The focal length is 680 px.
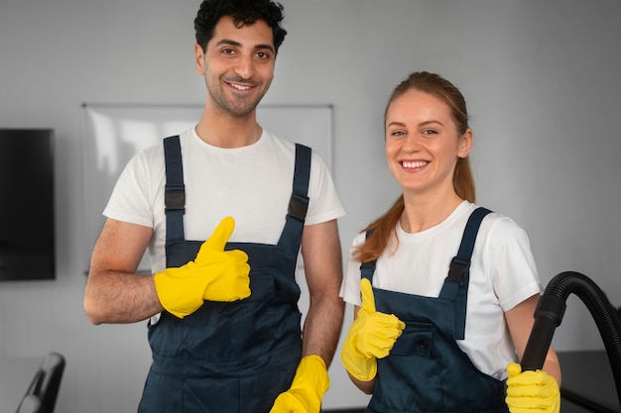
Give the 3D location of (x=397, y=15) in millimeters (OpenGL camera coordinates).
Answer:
(472, 1042, -3717)

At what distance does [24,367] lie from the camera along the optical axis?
8.45ft

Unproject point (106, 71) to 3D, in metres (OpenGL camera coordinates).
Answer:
(-1.04, 0.69, -3.50)

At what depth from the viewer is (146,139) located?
3504mm

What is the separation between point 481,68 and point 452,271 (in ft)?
8.86

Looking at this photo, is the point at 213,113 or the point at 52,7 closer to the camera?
the point at 213,113

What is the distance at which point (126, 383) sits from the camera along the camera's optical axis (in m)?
3.56

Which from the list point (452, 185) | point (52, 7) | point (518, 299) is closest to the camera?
point (518, 299)

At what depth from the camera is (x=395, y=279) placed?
146cm

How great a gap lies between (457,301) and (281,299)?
1.36 ft

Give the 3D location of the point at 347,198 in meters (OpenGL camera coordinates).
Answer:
(0.20, 0.04, -3.72)

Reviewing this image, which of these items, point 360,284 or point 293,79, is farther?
point 293,79

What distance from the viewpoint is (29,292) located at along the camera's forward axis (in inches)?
137

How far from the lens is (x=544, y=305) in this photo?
1021 millimetres

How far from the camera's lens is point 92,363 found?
3.53 m

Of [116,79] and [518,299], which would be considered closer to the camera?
[518,299]

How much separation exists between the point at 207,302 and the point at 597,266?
305cm

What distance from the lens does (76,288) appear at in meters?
3.50

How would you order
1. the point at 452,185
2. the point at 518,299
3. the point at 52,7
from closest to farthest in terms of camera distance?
the point at 518,299
the point at 452,185
the point at 52,7

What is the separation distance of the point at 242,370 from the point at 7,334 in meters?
2.43

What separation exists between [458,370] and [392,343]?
0.14 metres

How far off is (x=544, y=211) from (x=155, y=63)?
7.50ft

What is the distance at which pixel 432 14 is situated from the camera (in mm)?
3752
